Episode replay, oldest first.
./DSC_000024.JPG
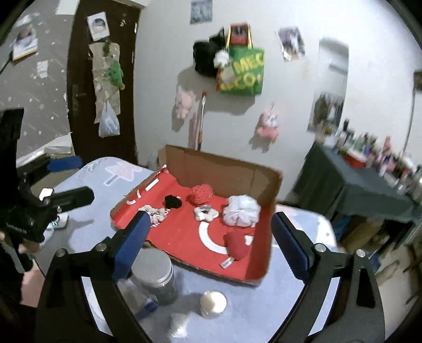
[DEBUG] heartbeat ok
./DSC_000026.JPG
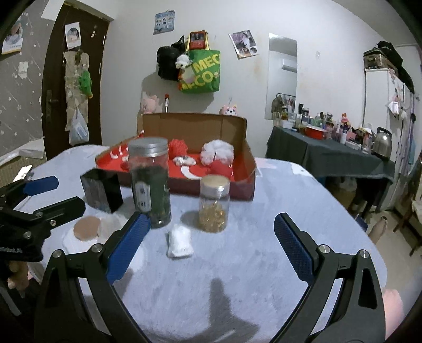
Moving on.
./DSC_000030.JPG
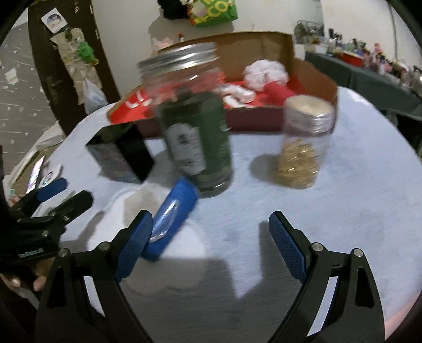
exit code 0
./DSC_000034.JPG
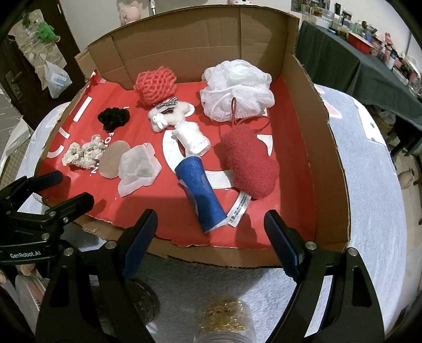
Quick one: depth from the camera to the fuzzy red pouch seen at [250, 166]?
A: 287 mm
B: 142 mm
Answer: B
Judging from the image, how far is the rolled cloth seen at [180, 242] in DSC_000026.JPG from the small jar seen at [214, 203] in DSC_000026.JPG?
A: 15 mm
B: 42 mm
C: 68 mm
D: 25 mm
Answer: C
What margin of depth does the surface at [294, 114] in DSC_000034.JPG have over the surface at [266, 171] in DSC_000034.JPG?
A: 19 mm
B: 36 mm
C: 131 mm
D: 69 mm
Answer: B
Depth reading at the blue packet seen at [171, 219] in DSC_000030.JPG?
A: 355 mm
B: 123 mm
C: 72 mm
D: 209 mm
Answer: B
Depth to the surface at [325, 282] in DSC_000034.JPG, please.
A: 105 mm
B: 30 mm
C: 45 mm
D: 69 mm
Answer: A
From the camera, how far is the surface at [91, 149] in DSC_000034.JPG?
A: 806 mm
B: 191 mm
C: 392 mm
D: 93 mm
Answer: B
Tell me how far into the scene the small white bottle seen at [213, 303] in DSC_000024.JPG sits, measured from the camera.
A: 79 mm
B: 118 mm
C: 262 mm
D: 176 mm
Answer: D
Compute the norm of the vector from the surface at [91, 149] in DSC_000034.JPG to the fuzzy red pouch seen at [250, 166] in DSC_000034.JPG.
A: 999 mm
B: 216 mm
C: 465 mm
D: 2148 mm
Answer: B
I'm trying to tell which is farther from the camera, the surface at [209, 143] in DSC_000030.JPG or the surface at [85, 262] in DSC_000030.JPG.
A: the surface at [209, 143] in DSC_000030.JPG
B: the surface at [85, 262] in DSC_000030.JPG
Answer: A
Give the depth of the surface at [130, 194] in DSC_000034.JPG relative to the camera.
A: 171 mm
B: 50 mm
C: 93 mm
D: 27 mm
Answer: A
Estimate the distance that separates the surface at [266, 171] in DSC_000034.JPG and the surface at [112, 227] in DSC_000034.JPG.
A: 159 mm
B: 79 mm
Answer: A
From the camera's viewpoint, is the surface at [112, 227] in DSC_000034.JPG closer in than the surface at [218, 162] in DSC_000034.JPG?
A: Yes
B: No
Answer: A
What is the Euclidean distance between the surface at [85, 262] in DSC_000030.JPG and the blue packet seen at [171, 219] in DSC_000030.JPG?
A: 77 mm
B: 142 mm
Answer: A
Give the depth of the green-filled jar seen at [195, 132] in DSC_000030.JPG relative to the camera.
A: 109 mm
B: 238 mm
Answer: A
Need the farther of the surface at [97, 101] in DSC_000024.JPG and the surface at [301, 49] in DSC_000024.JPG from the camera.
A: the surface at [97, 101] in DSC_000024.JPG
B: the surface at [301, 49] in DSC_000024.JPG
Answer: A
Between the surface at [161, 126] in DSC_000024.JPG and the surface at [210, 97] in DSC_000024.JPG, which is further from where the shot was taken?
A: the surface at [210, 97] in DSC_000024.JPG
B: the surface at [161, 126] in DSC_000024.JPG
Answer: B
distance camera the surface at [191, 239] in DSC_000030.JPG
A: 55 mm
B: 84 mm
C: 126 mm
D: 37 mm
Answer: C
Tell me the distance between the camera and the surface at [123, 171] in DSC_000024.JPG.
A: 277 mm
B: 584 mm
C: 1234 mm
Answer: B
